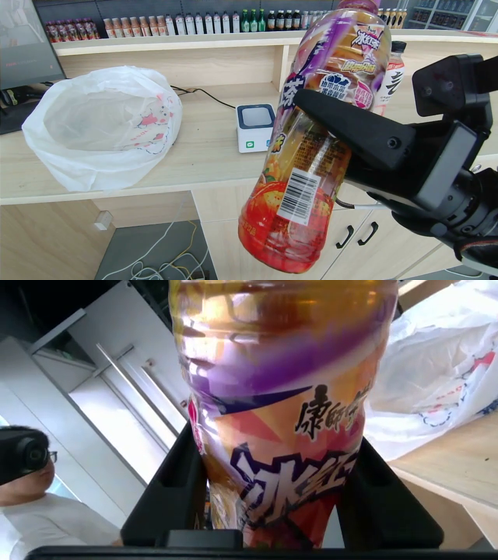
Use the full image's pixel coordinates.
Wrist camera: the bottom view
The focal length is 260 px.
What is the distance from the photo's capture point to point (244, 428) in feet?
0.231

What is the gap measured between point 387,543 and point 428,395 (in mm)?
505

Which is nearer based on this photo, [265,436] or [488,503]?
[265,436]

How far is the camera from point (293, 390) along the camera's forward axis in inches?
2.52

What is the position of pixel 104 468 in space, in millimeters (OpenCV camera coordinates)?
(-1343, 448, 2364)

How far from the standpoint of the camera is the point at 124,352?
3.169 meters

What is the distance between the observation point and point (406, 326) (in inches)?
19.94

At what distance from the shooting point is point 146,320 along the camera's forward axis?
315.4 centimetres

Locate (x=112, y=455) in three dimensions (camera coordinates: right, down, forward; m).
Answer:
(-1.283, 0.327, 2.389)

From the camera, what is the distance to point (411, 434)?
0.376 meters

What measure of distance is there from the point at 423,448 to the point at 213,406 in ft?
1.292

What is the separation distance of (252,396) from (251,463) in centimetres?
2.1

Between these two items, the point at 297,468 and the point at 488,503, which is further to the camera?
the point at 488,503

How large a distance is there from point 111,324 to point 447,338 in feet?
11.706

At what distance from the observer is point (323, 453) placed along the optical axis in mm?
76

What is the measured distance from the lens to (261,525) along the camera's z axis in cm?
8.7

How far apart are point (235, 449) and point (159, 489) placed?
27mm

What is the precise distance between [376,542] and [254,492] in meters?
0.037

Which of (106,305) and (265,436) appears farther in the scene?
(106,305)

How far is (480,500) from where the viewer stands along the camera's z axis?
25.0 cm

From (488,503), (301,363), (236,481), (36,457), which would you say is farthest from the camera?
(488,503)

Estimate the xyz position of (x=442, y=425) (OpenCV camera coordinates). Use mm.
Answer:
(269, 7, 348)

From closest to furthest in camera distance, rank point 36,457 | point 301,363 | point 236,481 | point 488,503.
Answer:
point 301,363
point 236,481
point 36,457
point 488,503
